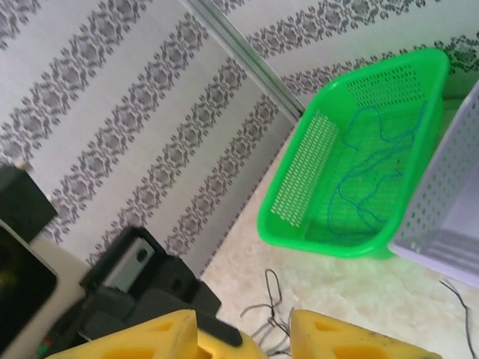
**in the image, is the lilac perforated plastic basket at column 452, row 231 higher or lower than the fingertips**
higher

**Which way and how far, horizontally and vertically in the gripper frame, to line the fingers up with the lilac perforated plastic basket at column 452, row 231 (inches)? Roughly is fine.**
right 11, then down 6

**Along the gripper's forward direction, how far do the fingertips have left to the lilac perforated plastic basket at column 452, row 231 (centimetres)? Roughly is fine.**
30

